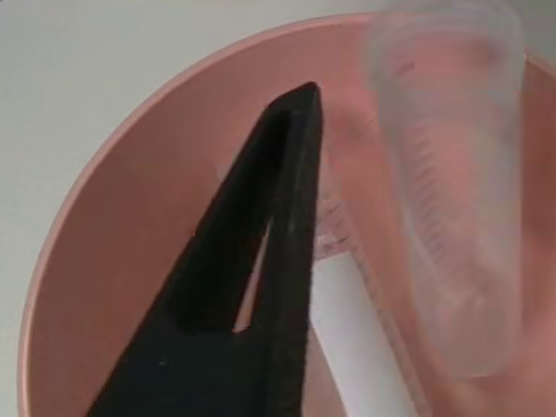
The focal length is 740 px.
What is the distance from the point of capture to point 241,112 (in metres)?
0.207

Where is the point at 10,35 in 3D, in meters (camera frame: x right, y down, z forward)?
(-0.103, -0.069, 0.306)

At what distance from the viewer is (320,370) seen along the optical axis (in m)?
0.227

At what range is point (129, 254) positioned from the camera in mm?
204

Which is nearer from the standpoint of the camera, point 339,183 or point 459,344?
point 459,344

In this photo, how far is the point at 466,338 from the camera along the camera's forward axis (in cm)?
20.0

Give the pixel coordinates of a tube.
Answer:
(452, 182)

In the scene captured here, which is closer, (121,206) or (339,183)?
(121,206)

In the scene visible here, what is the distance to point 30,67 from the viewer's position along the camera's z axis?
299 mm

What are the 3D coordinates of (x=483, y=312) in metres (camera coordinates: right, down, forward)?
(0.055, 0.028, 0.194)

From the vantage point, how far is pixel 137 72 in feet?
0.942

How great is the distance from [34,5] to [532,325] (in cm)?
22.9

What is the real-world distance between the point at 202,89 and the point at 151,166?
0.95 inches

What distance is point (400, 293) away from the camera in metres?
0.228

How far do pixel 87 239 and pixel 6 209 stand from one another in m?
0.103

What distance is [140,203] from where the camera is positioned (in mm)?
202
